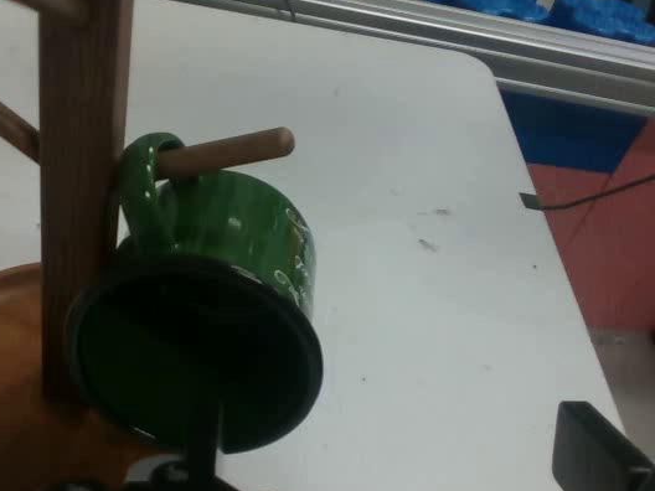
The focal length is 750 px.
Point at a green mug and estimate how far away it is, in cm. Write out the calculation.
Position in the image: (196, 316)
Endpoints: (163, 444), (252, 178)
Span in pixels = sqrt((252 - 163)^2 + (444 - 178)^2) = 280 px
Physical span: about 10.7 cm
Distance from the camera = focal length * physical span / span in pixels = 750 * 10.7 / 280 = 28.7 cm
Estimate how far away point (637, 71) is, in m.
0.869
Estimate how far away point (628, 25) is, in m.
0.958
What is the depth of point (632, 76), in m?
0.875
